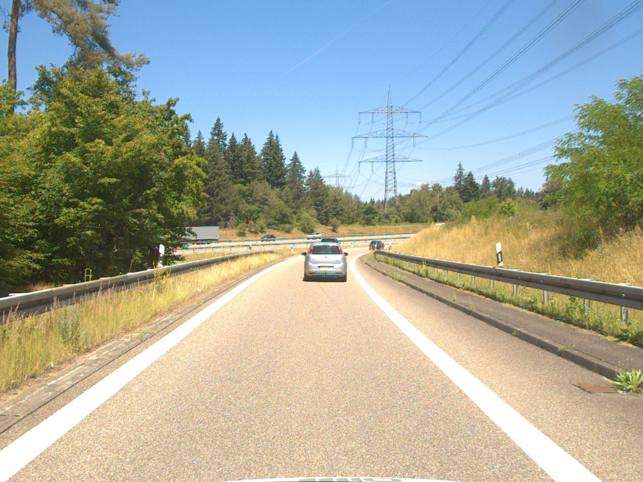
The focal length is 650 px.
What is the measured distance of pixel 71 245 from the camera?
67.1ft

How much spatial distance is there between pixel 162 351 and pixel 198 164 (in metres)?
20.5

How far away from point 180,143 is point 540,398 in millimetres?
23354

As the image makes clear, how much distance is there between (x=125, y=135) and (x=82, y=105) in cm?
197

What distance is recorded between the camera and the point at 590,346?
9.09 m

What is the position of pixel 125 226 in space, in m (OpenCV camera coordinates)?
(-7.13, -0.50, 23.59)

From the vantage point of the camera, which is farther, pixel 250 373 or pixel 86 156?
pixel 86 156

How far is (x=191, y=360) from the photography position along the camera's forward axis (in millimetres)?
8270

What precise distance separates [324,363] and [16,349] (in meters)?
3.60

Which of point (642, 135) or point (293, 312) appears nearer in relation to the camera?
point (293, 312)

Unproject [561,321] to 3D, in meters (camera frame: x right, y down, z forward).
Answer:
(4.26, 1.36, 11.57)

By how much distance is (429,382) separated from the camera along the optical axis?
714 cm

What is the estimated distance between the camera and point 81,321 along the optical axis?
8721mm

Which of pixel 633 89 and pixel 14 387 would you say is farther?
pixel 633 89

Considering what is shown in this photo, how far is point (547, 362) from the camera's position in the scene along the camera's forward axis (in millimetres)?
8444

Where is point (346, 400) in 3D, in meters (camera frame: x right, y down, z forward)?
(0.24, 1.50, 6.44)

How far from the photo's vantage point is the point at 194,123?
92.5 ft

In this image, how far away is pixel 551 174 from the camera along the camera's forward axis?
20450mm

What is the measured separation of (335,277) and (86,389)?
1808 centimetres

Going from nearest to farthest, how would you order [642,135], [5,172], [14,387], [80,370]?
[14,387] < [80,370] < [5,172] < [642,135]

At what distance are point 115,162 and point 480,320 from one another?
40.3ft

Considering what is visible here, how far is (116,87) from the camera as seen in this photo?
71.1 feet

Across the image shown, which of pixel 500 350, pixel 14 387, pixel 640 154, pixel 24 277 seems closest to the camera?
pixel 14 387
